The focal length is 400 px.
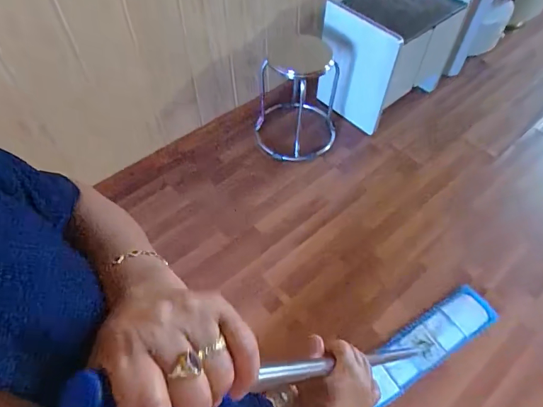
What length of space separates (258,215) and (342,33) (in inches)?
32.40

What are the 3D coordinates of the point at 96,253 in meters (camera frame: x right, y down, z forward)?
(-0.137, 0.039, 0.309)

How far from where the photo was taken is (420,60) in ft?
5.43

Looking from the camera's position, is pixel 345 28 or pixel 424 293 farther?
pixel 345 28

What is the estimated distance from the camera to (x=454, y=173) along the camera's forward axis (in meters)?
1.76

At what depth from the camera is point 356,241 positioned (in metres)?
1.53

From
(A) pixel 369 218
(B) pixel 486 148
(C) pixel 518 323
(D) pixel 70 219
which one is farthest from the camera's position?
(B) pixel 486 148

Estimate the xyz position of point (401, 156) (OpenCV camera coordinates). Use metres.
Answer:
(0.594, -0.218, 1.832)

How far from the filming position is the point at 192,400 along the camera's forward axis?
0.20 m

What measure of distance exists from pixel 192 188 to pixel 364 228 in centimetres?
79.0

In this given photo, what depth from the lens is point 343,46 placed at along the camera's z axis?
66.20 inches

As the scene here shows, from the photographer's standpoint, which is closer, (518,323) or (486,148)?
(518,323)

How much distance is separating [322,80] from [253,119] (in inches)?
14.43

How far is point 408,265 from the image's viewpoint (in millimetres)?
1476

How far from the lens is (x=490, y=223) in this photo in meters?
1.60

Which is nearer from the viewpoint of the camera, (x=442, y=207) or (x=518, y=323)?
(x=518, y=323)

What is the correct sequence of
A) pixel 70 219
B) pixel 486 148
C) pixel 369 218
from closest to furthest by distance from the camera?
pixel 70 219 → pixel 369 218 → pixel 486 148

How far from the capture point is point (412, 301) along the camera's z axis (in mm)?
1437

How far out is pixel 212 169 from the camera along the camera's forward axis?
1.83m

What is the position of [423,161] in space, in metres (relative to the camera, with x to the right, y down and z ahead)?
(0.694, -0.190, 1.820)

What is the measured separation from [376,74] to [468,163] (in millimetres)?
572

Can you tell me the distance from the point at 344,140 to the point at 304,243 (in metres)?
0.62

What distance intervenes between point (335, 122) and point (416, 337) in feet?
3.41
